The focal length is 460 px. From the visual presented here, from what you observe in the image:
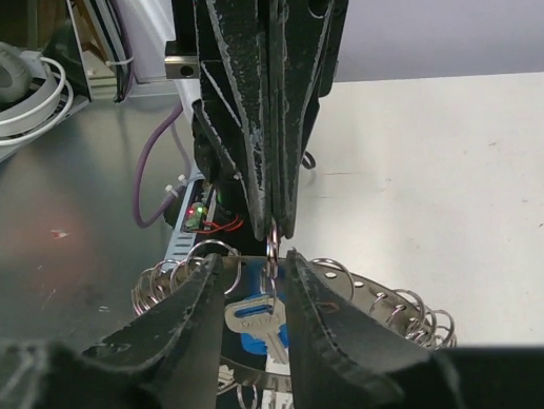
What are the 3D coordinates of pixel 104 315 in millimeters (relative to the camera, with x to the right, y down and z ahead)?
(-173, 115, 462)

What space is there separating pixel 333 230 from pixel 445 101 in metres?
0.283

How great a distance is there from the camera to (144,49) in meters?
0.742

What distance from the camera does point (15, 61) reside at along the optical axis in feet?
2.356

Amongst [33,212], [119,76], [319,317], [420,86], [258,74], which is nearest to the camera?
[319,317]

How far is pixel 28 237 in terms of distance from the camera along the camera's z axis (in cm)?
55.4

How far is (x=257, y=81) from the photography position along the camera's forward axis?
0.515ft

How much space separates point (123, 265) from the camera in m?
0.506

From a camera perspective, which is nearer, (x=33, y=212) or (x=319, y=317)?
(x=319, y=317)

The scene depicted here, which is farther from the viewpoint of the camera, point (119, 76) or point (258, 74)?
point (119, 76)

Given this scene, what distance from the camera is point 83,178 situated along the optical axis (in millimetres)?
622

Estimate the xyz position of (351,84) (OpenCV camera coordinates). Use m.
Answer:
(0.121, -0.183, 0.699)

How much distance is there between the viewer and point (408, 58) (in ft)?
2.426

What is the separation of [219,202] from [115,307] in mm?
167

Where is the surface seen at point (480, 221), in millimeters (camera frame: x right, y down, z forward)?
(221, 19, 488)

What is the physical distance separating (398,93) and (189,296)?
0.630 metres

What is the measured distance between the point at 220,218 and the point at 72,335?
20.0 cm

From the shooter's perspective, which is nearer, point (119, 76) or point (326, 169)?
point (326, 169)

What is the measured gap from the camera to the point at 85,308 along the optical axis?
1.543 ft

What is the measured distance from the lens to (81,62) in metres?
0.725

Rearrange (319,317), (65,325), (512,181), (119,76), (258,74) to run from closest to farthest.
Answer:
(319,317) → (258,74) → (65,325) → (512,181) → (119,76)

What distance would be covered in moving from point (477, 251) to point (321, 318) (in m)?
0.423

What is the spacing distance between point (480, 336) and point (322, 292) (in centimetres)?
35.3
